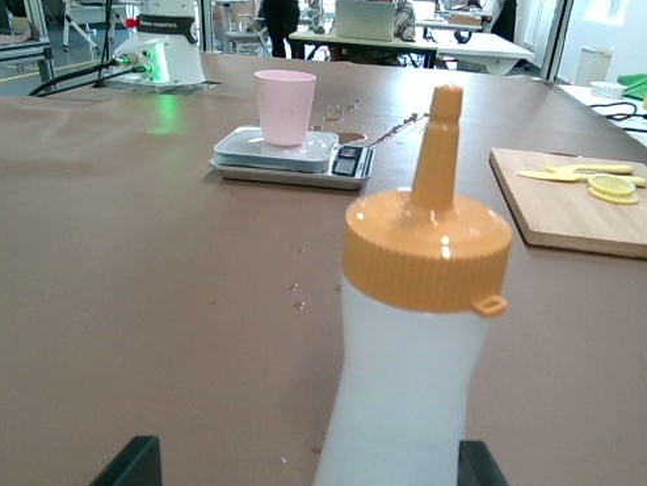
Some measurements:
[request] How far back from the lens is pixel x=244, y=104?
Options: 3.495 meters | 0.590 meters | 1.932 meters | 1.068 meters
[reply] 1.068 meters
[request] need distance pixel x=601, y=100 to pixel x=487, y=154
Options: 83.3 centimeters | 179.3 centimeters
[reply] 83.3 centimeters
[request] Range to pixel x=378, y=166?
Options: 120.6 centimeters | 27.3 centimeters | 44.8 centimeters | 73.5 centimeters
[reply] 73.5 centimeters
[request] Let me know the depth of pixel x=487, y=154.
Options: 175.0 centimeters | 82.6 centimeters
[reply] 82.6 centimeters
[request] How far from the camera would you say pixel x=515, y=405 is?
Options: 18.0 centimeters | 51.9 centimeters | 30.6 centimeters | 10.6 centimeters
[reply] 30.6 centimeters
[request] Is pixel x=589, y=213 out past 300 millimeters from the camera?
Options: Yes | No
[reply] Yes
